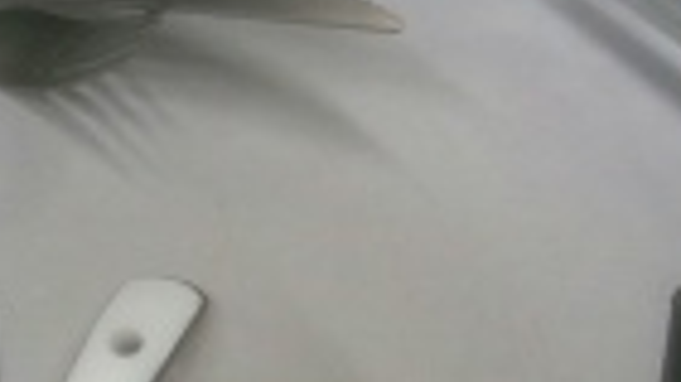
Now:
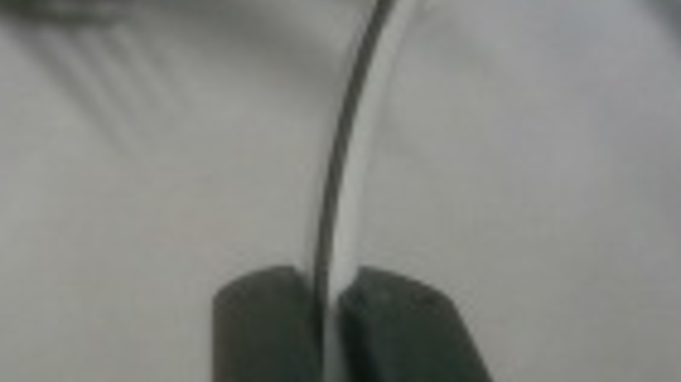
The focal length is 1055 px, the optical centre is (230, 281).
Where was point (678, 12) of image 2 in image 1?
[619, 40]
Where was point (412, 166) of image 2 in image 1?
[406, 180]
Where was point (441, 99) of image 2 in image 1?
[424, 124]
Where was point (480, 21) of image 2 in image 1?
[449, 62]
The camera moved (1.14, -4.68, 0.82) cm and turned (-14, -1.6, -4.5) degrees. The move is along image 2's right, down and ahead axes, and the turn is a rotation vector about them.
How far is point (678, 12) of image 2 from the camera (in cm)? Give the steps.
Same point in image 1: (619, 40)
Lens distortion: small
With the camera's turn undone = (619, 40) rotated by (14, 1.6, 4.5) degrees = (720, -221)
Shift in y = -221 - 12 = -233 px
Pixels from centre = -221 - 281 = -502 px
Depth = (focal length * move down - pixels from centre * move ahead) / shift = (1055 * (-4.68) - (-502) * 0.82) / (-233) = (-4937.4 - (-411.64)) / (-233) = -4525.76 / (-233) = 19.4 cm
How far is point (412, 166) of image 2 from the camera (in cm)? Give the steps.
Same point in image 1: (406, 180)
Lens distortion: small
With the camera's turn undone = (406, 180) rotated by (14, 1.6, 4.5) degrees = (465, -76)
Shift in y = -76 - 166 = -242 px
Pixels from centre = -76 - 281 = -357 px
Depth = (focal length * move down - pixels from centre * move ahead) / shift = (1055 * (-4.68) - (-357) * 0.82) / (-242) = (-4937.4 - (-292.74)) / (-242) = -4644.66 / (-242) = 19.2 cm
